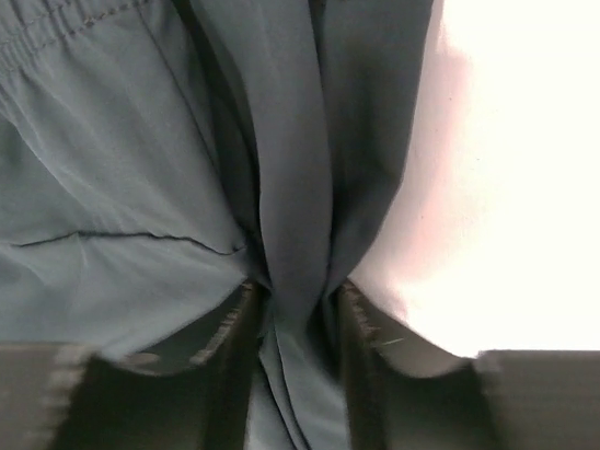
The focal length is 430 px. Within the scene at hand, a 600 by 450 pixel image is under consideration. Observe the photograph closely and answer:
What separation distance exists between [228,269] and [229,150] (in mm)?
40

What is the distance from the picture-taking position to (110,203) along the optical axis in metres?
0.16

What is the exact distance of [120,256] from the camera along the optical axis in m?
0.17

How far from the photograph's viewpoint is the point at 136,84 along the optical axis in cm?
13.1

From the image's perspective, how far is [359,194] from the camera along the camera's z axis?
13.0 cm

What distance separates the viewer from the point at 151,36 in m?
0.13

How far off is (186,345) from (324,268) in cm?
6.1

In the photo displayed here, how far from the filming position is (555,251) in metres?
0.12

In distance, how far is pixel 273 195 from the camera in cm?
12.8

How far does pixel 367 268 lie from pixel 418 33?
7.8 centimetres

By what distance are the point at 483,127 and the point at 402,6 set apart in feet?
0.13

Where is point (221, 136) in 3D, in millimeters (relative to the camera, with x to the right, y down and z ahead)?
(-25, -28, 138)

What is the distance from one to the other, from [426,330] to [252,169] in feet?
0.28

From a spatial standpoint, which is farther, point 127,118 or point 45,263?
point 45,263

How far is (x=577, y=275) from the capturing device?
0.396ft

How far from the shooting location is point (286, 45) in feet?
0.38

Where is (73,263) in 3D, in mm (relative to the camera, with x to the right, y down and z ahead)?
(-99, 17, 186)

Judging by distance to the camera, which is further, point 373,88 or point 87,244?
point 87,244

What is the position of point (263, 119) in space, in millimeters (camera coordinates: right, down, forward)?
(-10, -30, 124)

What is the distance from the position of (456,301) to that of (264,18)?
0.347 feet

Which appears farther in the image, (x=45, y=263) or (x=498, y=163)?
(x=45, y=263)
